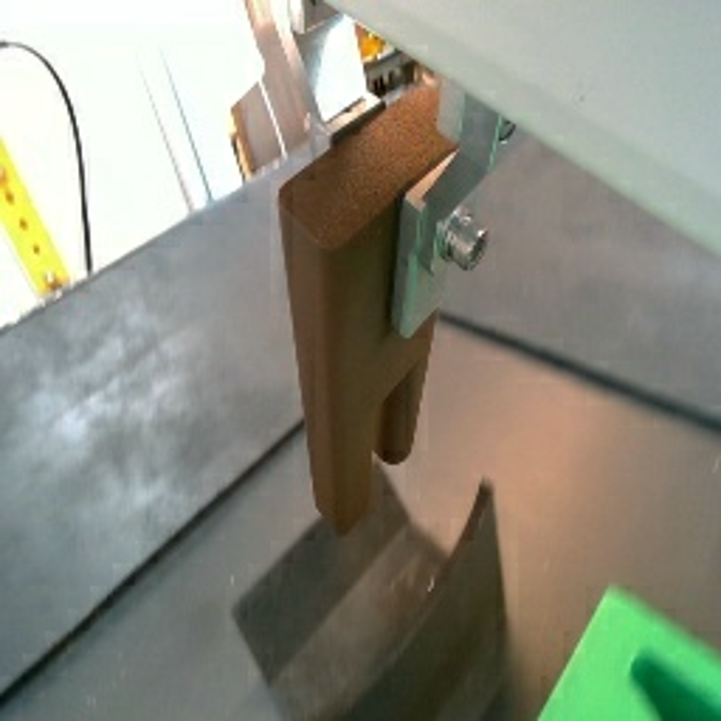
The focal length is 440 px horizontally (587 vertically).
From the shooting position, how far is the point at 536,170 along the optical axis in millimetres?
410

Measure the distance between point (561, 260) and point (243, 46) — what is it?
0.384 metres

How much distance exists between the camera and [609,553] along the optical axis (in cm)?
25.6

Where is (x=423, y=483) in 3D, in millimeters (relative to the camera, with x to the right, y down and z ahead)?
(54, 68, 334)

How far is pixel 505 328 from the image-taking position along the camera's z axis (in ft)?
1.368

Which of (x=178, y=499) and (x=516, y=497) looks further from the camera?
(x=178, y=499)

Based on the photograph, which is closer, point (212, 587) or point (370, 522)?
point (370, 522)

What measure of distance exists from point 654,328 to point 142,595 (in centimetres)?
41.7

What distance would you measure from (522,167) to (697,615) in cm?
31.0

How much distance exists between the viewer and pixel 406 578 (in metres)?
0.276

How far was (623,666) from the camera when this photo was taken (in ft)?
0.564

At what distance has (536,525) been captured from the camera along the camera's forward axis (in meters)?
0.282

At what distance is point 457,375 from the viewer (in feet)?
1.332

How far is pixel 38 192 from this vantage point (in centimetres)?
45.5

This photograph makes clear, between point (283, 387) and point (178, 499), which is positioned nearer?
point (178, 499)

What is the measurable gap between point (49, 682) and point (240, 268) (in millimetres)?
300

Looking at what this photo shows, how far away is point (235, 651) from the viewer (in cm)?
28.6

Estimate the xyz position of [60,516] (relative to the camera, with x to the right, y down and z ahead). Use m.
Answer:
(-0.231, 0.091, 0.347)

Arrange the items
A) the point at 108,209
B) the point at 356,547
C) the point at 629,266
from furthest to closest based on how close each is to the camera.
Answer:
the point at 108,209, the point at 629,266, the point at 356,547

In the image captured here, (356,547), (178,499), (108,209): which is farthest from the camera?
(108,209)

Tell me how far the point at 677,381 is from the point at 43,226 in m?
0.558

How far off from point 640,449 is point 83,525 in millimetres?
417

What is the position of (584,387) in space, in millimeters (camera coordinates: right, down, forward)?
(185, 14, 350)
